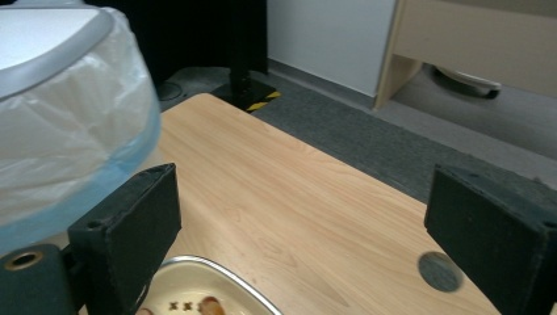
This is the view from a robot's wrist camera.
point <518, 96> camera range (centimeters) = 160.3
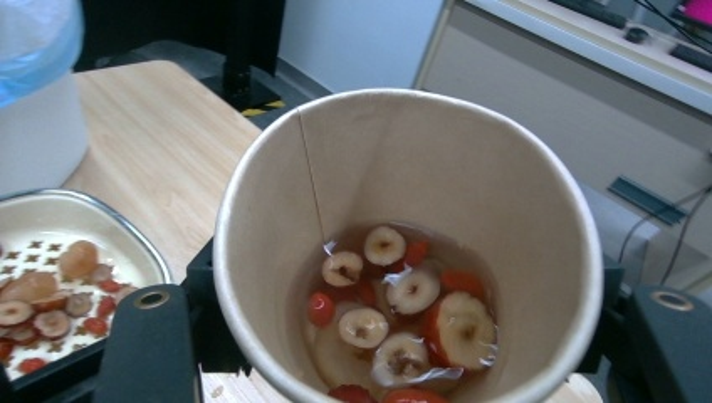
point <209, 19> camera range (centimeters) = 163.2
